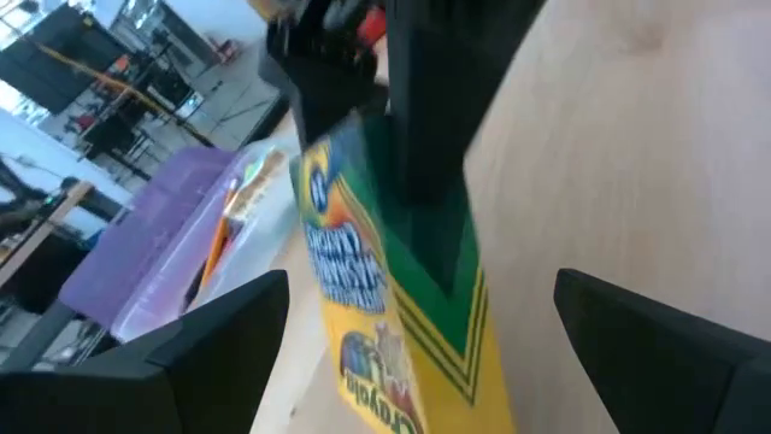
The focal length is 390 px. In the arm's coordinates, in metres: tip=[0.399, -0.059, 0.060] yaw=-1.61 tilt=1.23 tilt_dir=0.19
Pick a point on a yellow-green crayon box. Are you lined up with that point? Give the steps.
Yellow-green crayon box: pixel (394, 253)
Going straight down, the gripper lands at: (424, 288)
Error right in the picture ≈ 0.000 m
Error up in the picture ≈ -0.001 m
Picture right, in the arm's axes = (cos(yaw), sin(yaw)) = (cos(-1.61), sin(-1.61)) = (-0.039, -0.999)
Picture up, in the arm's axes = (-sin(yaw), cos(yaw)) = (0.999, -0.039)
Move = error right · picture right + error up · picture up = 0.000 · (-0.039, -0.999) + (-0.001) · (0.999, -0.039) = (-0.001, 0.000) m
Goal = tip + move = (0.399, -0.059) + (-0.001, 0.000) = (0.398, -0.059) m
Length of the move = √((-0.001)² + 0.000²) = 0.001 m
Lined up (within 0.02 m)? 0.001 < 0.02, so yes
